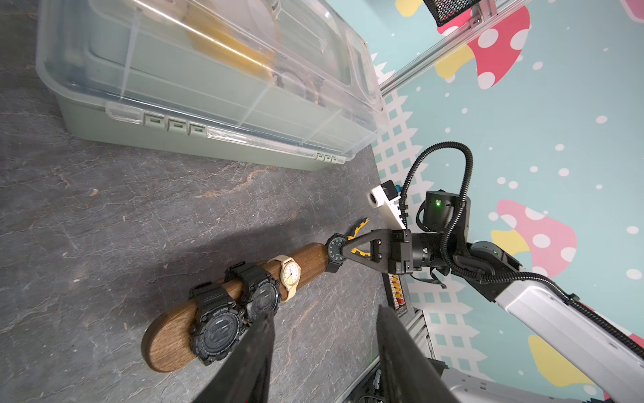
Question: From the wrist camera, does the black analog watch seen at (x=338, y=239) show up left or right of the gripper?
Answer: right

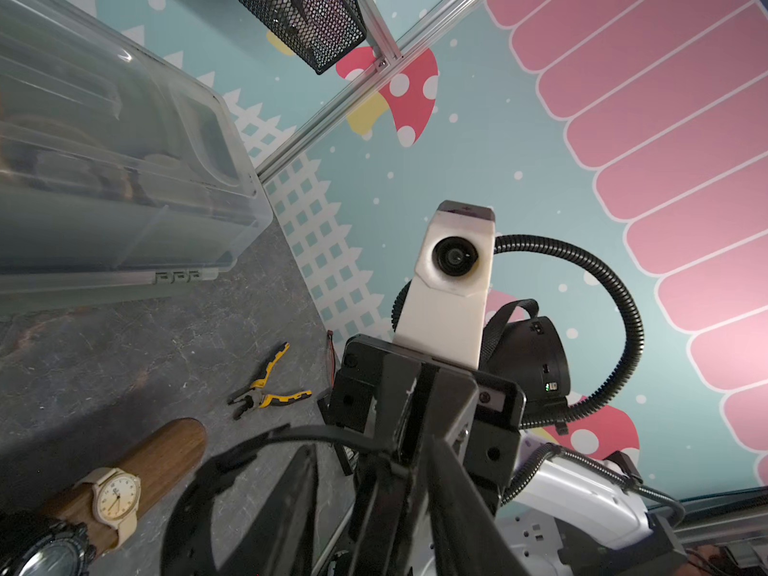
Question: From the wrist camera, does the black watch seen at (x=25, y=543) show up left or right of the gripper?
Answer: left

